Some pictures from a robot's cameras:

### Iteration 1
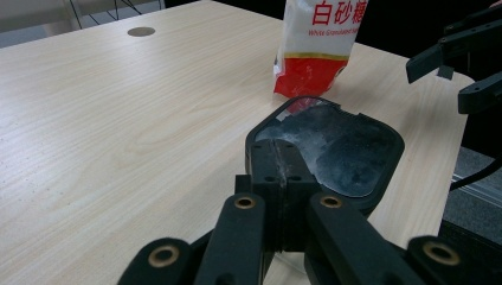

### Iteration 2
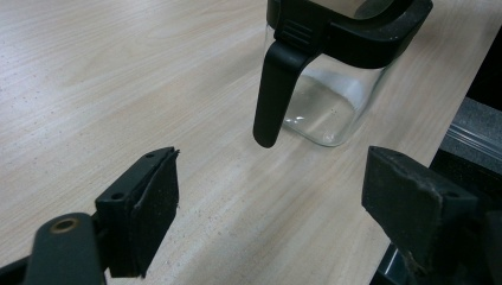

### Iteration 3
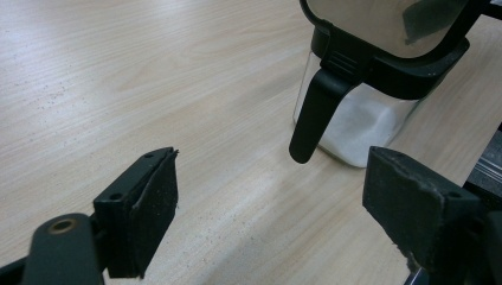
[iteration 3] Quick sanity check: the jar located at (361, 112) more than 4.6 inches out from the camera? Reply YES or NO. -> YES
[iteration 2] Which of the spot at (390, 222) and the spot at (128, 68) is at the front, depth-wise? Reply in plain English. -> The spot at (390, 222) is closer to the camera.
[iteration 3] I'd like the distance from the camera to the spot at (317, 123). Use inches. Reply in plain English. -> Somewhere near 5.5 inches.
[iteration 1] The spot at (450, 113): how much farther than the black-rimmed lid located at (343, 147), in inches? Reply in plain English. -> Around 7.7 inches deeper.
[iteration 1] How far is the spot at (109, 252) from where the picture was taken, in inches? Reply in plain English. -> Somewhere near 7.0 inches.
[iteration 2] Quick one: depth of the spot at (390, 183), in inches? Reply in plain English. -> I'd estimate 3.3 inches.
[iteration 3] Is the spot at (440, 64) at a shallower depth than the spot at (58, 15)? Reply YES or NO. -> YES
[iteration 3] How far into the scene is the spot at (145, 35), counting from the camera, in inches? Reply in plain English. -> Maybe 11.3 inches.
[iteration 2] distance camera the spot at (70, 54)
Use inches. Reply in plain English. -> Approximately 8.8 inches.
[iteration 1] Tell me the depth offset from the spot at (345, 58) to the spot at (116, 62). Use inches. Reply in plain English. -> Something like 3.2 inches.
